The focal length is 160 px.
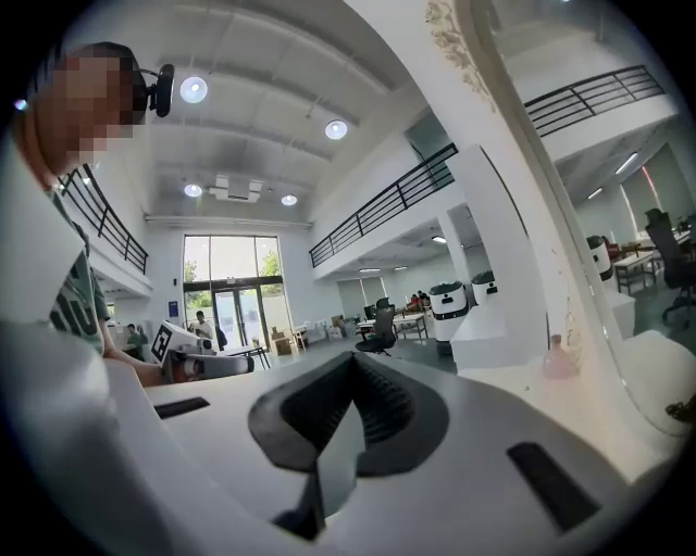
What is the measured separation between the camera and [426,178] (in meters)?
3.038

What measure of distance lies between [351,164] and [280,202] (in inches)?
138.73

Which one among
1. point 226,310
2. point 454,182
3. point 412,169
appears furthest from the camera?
point 226,310

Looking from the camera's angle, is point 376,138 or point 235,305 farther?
point 235,305

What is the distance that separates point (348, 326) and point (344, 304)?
0.952m

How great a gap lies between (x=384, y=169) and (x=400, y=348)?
445.6 centimetres

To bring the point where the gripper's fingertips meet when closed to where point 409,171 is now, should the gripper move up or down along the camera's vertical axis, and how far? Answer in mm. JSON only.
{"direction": "up", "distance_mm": 2392}

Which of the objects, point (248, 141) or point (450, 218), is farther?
point (248, 141)

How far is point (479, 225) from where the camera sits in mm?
797

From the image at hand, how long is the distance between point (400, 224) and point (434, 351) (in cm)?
271.6

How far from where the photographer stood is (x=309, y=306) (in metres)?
6.091

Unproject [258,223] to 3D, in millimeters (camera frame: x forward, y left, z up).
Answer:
(5596, 3548, 1830)

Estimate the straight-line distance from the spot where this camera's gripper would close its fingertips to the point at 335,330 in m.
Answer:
6.379

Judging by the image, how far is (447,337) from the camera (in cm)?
215.2

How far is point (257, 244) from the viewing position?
5.775 metres

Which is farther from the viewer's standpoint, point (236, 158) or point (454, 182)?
point (236, 158)

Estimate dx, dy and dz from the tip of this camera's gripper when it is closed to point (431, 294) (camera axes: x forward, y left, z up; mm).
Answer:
(2252, -1225, -310)

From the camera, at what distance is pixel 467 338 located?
0.893 m

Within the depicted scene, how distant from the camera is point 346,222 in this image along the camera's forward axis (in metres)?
5.112

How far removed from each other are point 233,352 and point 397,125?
6.130 meters

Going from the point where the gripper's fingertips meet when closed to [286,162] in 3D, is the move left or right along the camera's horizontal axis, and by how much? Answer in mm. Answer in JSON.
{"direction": "left", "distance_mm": 2185}

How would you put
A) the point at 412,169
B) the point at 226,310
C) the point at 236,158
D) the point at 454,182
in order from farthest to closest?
the point at 226,310
the point at 236,158
the point at 412,169
the point at 454,182

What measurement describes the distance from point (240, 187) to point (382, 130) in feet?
15.120

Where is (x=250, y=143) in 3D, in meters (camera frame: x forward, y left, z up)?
(3.655, 2.992, 3.778)

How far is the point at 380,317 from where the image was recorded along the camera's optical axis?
109.02 inches

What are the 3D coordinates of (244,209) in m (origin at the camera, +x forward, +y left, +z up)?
(5.345, 4.082, 2.365)

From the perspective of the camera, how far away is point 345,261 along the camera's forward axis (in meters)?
5.121
